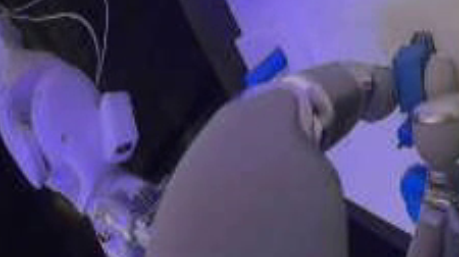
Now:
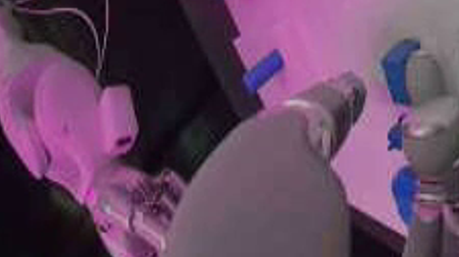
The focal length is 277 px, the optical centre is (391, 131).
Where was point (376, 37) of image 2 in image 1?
[385, 31]
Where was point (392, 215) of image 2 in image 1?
[399, 214]
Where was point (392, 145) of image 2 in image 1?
[402, 143]
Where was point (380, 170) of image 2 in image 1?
[388, 169]
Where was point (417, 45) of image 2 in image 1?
[428, 38]
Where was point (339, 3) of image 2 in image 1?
out of view
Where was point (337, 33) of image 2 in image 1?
[343, 28]
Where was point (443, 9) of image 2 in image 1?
out of view
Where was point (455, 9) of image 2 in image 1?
out of view
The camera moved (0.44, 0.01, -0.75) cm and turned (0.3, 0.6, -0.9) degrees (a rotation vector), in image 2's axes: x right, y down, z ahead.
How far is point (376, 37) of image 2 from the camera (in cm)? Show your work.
In image 1: (385, 31)
Lens distortion: too large to triangulate
Estimated depth: about 15.6 cm
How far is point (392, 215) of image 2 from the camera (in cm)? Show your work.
In image 1: (399, 214)
Lens distortion: too large to triangulate
Estimated depth: about 29.5 cm
